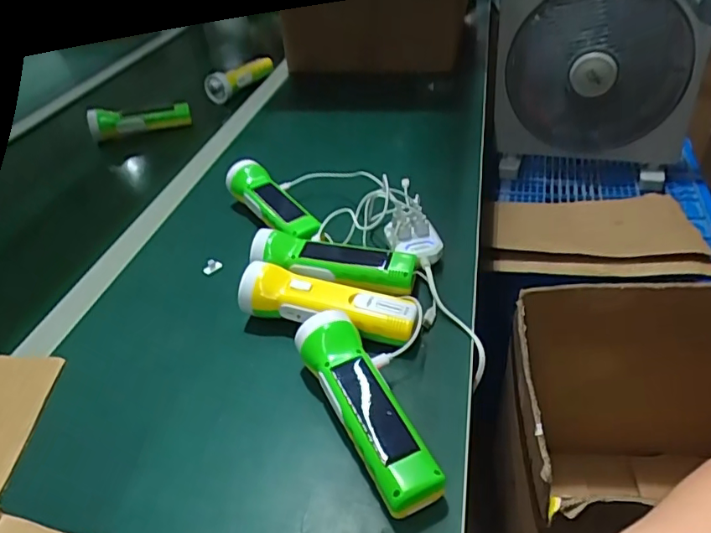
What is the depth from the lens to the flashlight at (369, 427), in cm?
40.8
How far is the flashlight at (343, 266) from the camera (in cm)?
54.4
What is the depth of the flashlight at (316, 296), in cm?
50.0
